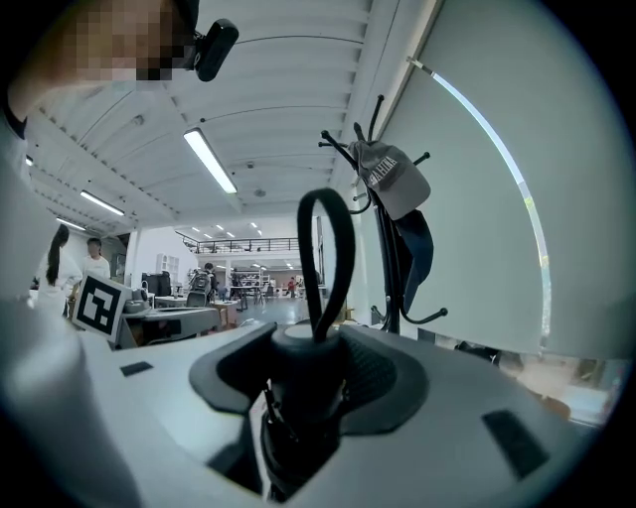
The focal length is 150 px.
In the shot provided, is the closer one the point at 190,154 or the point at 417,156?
the point at 417,156

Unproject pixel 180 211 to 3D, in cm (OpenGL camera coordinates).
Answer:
(-321.4, 96.0, -286.0)

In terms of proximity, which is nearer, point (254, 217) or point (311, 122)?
point (311, 122)

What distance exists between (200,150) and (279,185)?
1.501 metres

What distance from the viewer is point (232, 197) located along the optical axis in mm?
2586

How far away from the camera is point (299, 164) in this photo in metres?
2.131

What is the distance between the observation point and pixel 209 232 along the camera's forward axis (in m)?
3.748

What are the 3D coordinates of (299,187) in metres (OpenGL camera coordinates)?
(-0.261, 1.222, -2.700)

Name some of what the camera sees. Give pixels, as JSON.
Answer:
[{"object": "umbrella", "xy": [297, 398]}]

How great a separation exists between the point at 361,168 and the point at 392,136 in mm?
1324

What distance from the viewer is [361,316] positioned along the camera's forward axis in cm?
178.0

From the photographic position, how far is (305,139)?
5.559 ft

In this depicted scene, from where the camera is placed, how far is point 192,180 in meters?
2.017

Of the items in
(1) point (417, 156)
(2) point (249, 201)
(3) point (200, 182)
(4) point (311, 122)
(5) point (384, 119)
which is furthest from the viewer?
(2) point (249, 201)

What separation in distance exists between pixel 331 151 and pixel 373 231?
130.5 centimetres

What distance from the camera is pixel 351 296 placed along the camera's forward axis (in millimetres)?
1896

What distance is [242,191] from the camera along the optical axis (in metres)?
2.644

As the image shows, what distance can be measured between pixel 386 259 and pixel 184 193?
354.2 centimetres
